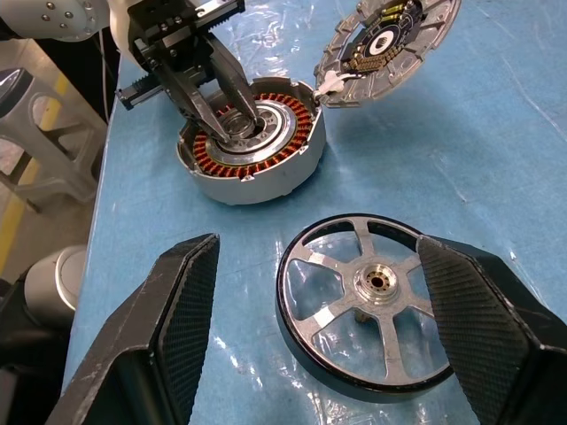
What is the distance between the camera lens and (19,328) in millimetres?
296

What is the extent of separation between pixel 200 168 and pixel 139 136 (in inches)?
4.89

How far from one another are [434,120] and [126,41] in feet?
0.684

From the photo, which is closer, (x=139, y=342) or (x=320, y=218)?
(x=139, y=342)

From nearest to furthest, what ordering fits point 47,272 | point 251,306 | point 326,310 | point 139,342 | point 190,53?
point 139,342, point 326,310, point 251,306, point 190,53, point 47,272

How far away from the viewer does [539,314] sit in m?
0.064

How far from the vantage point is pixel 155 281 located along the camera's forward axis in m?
0.074

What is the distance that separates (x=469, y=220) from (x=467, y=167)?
3.7 centimetres

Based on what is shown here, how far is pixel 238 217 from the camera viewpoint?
22.7 centimetres

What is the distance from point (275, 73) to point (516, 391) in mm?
298

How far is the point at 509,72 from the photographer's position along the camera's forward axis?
0.790ft

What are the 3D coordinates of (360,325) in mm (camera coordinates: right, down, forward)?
(39, 53, 168)

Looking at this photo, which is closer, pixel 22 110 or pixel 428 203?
pixel 428 203

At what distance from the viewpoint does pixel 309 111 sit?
229mm

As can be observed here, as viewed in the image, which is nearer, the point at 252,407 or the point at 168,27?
the point at 252,407

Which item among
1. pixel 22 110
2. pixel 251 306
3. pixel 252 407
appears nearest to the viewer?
pixel 252 407

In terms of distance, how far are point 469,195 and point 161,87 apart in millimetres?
207

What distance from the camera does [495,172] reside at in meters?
0.200

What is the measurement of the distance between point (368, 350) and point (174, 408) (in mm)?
116

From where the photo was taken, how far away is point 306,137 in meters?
0.209

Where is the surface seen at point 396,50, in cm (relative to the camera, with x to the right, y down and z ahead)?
(6.3, -8.8, 18.8)

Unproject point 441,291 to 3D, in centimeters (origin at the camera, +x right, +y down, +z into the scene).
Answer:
(4.2, 2.0, 9.1)

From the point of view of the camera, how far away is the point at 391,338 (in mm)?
134
